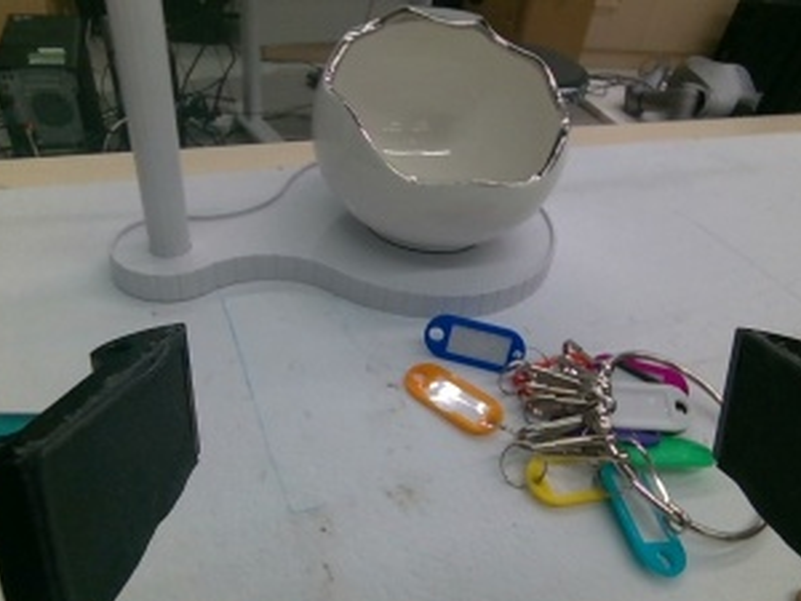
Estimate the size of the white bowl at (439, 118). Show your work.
Physical size ≈ 12.9 cm
Edges: (332, 58), (540, 203)
Apparent size = √((540 - 332)² + (203 - 58)²) = 254 px
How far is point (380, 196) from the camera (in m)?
0.276
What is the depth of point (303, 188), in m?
0.363
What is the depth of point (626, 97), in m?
2.388
